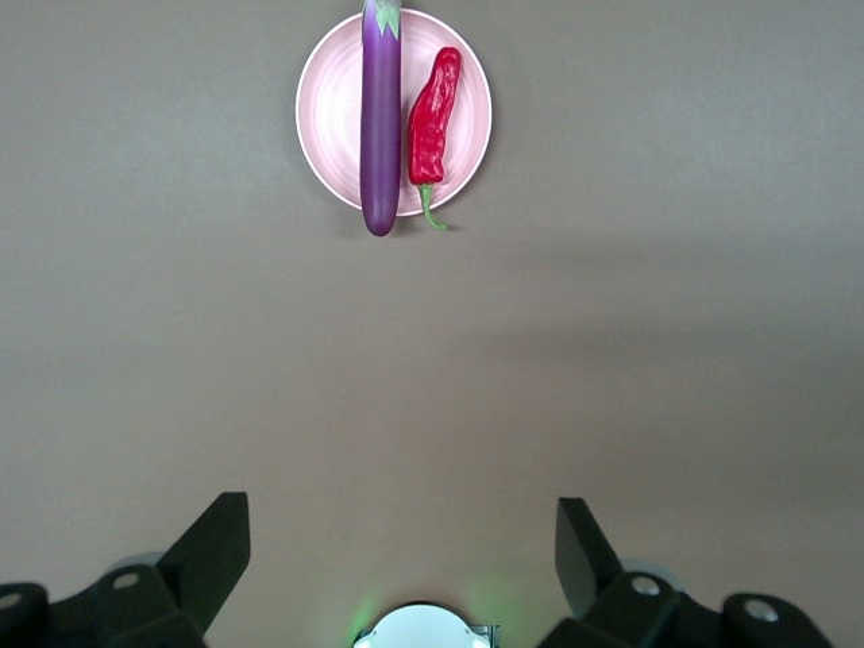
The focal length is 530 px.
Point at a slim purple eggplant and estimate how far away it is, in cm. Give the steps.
Pixel: (382, 46)
Edges: (361, 118), (400, 118)
Size in the image = 400 - 361 = 39 px
Physical size ≈ 3.8 cm
Depth = focal length · physical size / size in the image = 530 · 3.8 / 39 = 51.6 cm
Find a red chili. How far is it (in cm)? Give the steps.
Pixel: (434, 107)
Edges: (423, 209), (438, 52)
Size in the image = √((438 - 423)² + (209 - 52)²) = 158 px
Physical size ≈ 15.3 cm
Depth = focal length · physical size / size in the image = 530 · 15.3 / 158 = 51.3 cm
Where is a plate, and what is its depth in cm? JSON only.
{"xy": [328, 88], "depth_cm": 54.0}
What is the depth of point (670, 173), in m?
0.567
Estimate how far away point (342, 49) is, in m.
0.527
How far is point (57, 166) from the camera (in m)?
0.565
